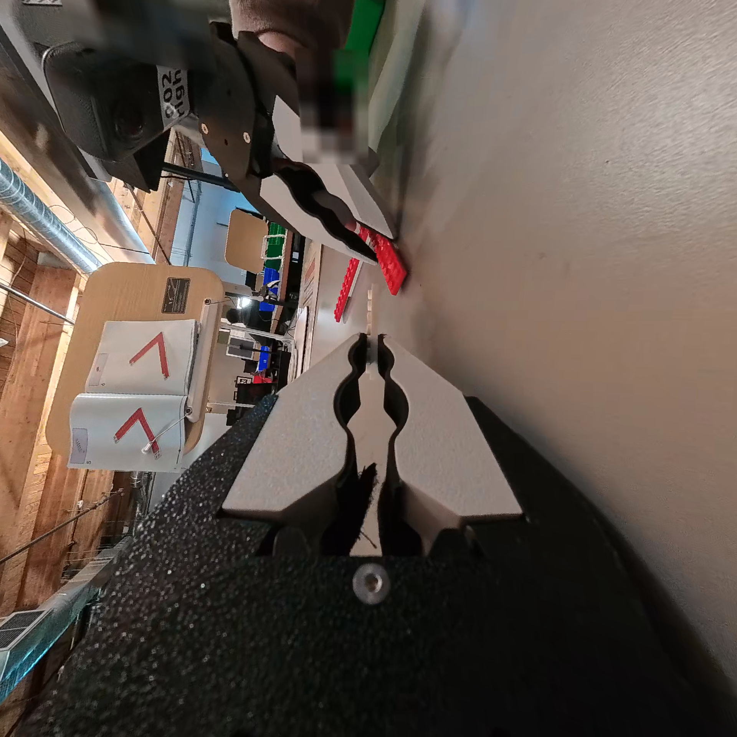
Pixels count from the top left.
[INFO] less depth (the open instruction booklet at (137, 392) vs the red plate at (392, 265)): The red plate
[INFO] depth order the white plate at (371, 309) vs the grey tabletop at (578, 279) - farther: The white plate
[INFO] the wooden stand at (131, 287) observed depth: 555 millimeters
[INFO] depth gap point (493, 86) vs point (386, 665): 85 millimeters
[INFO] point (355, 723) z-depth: 37 millimeters
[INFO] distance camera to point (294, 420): 86 millimeters
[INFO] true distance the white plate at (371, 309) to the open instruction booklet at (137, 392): 513 millimeters
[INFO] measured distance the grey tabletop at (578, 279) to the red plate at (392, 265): 121 millimeters
